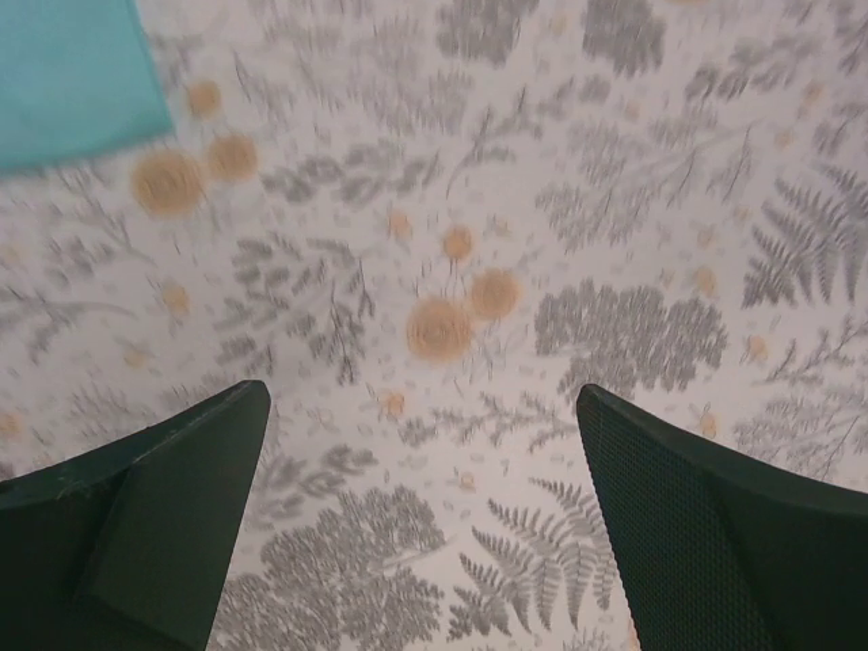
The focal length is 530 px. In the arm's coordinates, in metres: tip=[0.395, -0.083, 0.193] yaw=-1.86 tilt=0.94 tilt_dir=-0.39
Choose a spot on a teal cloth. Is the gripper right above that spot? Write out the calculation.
Teal cloth: pixel (79, 84)
Where the gripper would land: (382, 375)
Gap right in the image ≈ -0.177 m
Gap up in the image ≈ 0.166 m
Image right, in the arm's axes = (cos(yaw), sin(yaw)) = (cos(-1.86), sin(-1.86)) = (-0.285, -0.958)
Image up, in the arm's axes = (-sin(yaw), cos(yaw)) = (0.958, -0.285)
Move = gap right × image right + gap up × image up = -0.177 × (-0.285, -0.958) + 0.166 × (0.958, -0.285) = (0.209, 0.122) m
Target = tip + move = (0.395, -0.083) + (0.209, 0.122) = (0.604, 0.039) m
Length of the move = √(0.209² + 0.122²) = 0.242 m
Lined up (within 0.02 m)? 0.242 ≥ 0.02, so no
